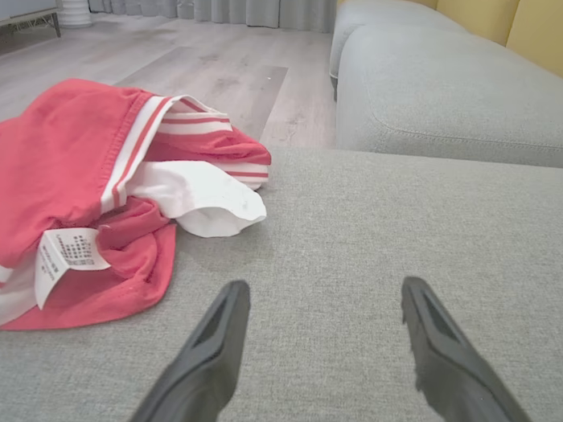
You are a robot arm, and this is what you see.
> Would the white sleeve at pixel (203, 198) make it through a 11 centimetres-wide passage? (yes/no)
yes
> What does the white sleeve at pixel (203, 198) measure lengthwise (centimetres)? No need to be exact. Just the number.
8
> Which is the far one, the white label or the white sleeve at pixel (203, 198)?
white sleeve
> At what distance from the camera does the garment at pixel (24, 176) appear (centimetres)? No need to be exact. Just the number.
22
